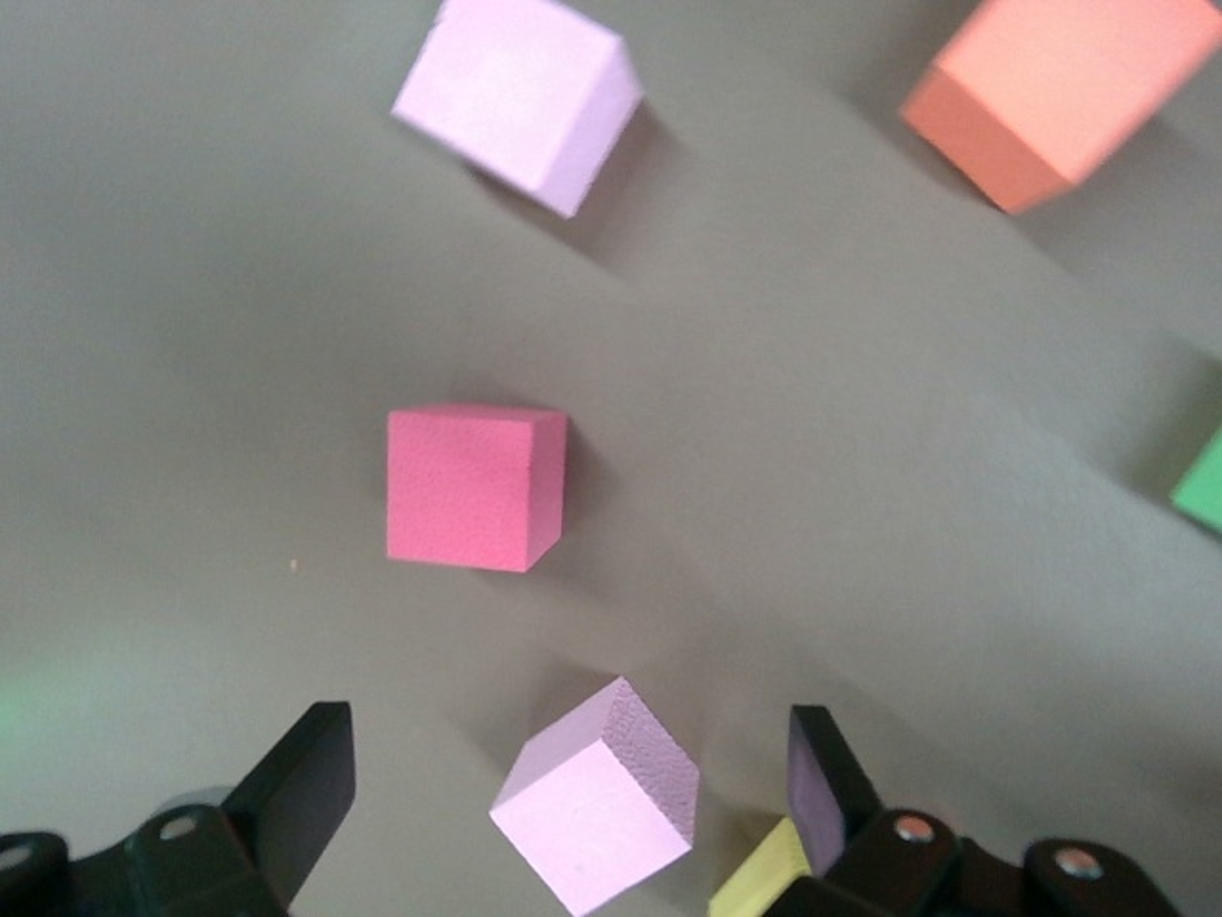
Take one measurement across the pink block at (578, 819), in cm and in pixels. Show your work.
Physical size ~ 8.3 cm
Opposite edges: (527, 861), (674, 742)
Apparent size = sqrt((674 - 527)**2 + (861 - 742)**2) = 189 px
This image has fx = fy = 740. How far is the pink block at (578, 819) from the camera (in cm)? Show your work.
Depth = focal length * physical size / apparent size = 740 * 8.3 / 189 = 32.5 cm
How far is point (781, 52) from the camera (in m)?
0.302
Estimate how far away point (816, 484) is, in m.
0.327
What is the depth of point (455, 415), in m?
0.290
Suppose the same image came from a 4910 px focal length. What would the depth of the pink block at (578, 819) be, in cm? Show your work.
Depth = focal length * physical size / apparent size = 4910 * 8.3 / 189 = 215.6 cm
